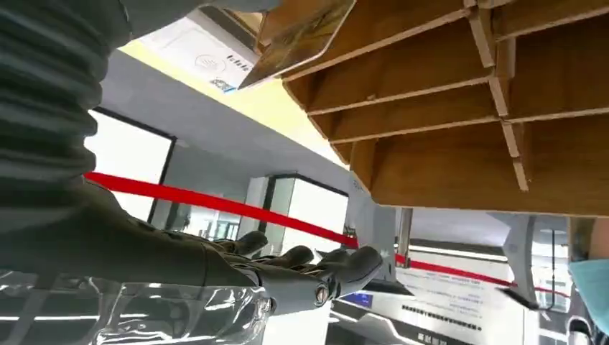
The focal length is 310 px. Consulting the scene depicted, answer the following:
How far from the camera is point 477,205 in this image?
188 mm

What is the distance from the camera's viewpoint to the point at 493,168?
0.617ft

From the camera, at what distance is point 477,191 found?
0.190 metres

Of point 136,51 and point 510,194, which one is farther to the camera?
point 136,51

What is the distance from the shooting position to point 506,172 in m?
0.183

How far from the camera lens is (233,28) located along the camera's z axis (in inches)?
10.62

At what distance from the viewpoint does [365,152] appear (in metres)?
0.239

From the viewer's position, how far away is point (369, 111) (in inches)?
7.69

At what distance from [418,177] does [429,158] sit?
16mm

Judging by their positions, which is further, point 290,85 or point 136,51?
point 136,51

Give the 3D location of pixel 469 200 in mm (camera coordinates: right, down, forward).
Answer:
(102, 16, 192)

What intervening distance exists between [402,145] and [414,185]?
3.4 cm

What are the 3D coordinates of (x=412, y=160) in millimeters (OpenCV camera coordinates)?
(79, -10, 226)

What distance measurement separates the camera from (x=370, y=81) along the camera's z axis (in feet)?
0.561

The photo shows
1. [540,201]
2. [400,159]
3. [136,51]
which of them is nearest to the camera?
[540,201]

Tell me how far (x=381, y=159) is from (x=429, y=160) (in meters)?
0.038

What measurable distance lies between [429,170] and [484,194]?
3.9 centimetres
